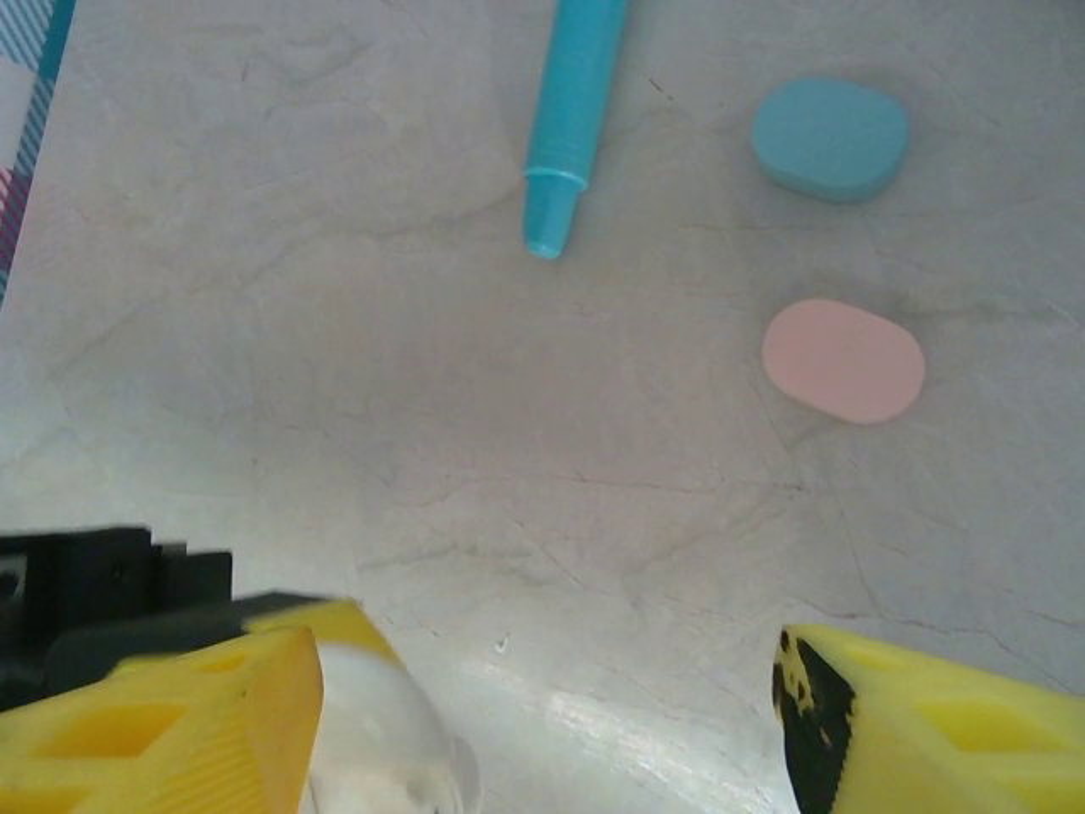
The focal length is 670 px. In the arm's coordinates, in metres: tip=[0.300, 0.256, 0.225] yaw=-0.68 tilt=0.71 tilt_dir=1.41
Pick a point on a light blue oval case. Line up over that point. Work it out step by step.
Light blue oval case: at (831, 136)
Going straight down, the gripper lands at: (740, 555)
Error right in the image ≈ 0.047 m
Error up in the image ≈ 0.166 m
Image right, in the arm's axes = (cos(yaw), sin(yaw)) = (cos(-0.68), sin(-0.68)) = (0.778, -0.629)
Image up, in the arm's axes = (-sin(yaw), cos(yaw)) = (0.629, 0.778)
Move = error right × image right + error up × image up = 0.047 × (0.778, -0.629) + 0.166 × (0.629, 0.778) = (0.141, 0.100) m
Target = tip + move = (0.300, 0.256) + (0.141, 0.100) = (0.441, 0.356) m
Length of the move = √(0.141² + 0.100²) = 0.173 m
Lined up before the move (within 0.02 m)? 0.173 ≥ 0.02, so no
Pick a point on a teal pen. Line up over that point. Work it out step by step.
Teal pen: at (585, 38)
Going straight down, the gripper lands at: (740, 555)
Error right in the image ≈ -0.051 m
Error up in the image ≈ 0.235 m
Image right, in the arm's axes = (cos(yaw), sin(yaw)) = (cos(-0.68), sin(-0.68)) = (0.778, -0.629)
Image up, in the arm's axes = (-sin(yaw), cos(yaw)) = (0.629, 0.778)
Move = error right × image right + error up × image up = -0.051 × (0.778, -0.629) + 0.235 × (0.629, 0.778) = (0.108, 0.215) m
Target = tip + move = (0.300, 0.256) + (0.108, 0.215) = (0.408, 0.471) m
Length of the move = √(0.108² + 0.215²) = 0.241 m
Lined up before the move (within 0.02 m)? 0.241 ≥ 0.02, so no
